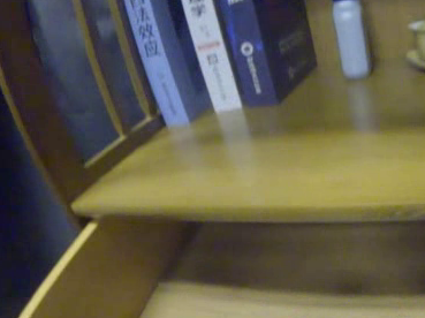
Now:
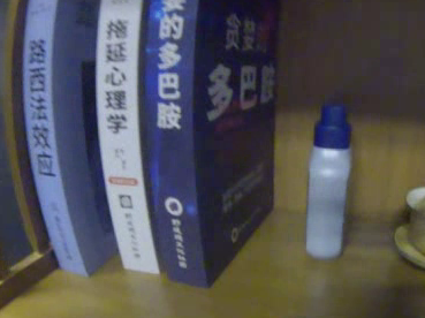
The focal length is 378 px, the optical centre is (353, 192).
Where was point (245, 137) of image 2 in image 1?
[286, 11]
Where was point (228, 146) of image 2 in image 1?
[276, 15]
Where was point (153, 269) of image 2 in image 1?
[237, 104]
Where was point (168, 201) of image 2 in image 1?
[243, 46]
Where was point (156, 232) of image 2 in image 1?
[236, 73]
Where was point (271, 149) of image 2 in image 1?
[306, 21]
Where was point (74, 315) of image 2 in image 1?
[184, 137]
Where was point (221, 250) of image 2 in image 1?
[284, 81]
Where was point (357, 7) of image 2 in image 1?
out of view
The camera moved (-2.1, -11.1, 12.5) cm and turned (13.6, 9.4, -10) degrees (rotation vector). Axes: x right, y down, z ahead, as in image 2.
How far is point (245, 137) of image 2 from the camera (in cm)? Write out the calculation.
Same point in image 1: (286, 11)
Lens distortion: too large to triangulate
Estimated depth ≈ 29.7 cm
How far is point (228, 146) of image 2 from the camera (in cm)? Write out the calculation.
Same point in image 1: (276, 15)
Lens distortion: too large to triangulate
Estimated depth ≈ 26.5 cm
